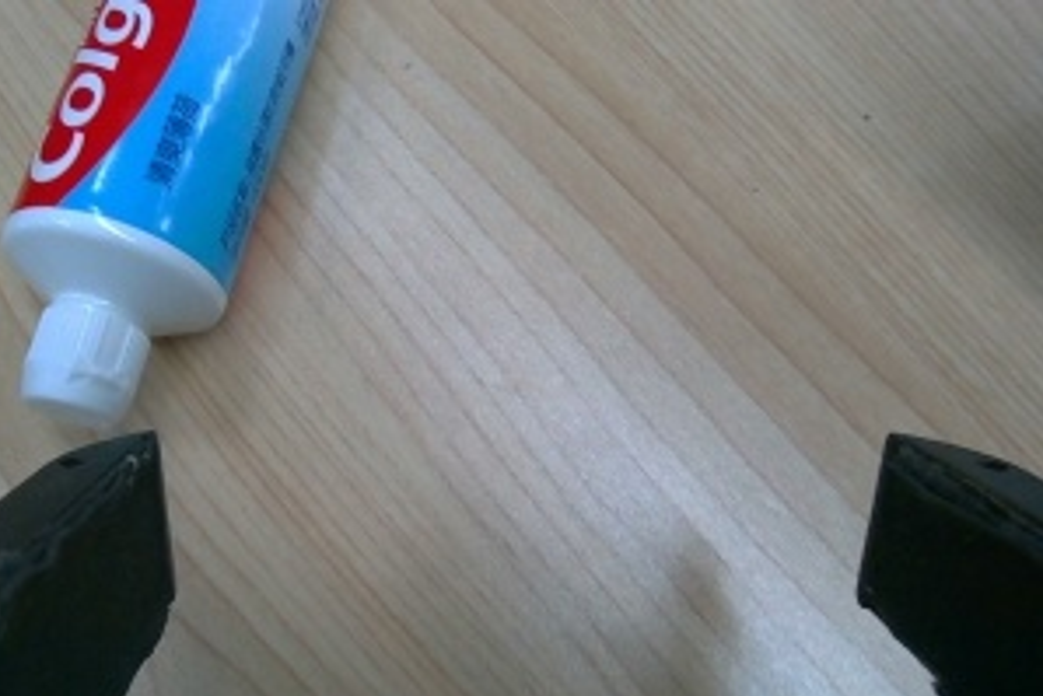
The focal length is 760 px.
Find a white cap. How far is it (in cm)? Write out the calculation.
Pixel: (89, 344)
Opposite edges: (64, 421), (107, 302)
Size in pixels = √((107 − 64)² + (421 − 302)²) = 127 px
Actual size ≈ 2.0 cm
Depth = focal length × actual size ÷ size in pixels = 760 × 2.0 ÷ 127 = 12.0 cm
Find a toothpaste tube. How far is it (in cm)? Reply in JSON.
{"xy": [145, 180], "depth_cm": 12.1}
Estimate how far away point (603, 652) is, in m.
0.130
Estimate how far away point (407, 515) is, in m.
0.138
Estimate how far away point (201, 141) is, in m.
0.127
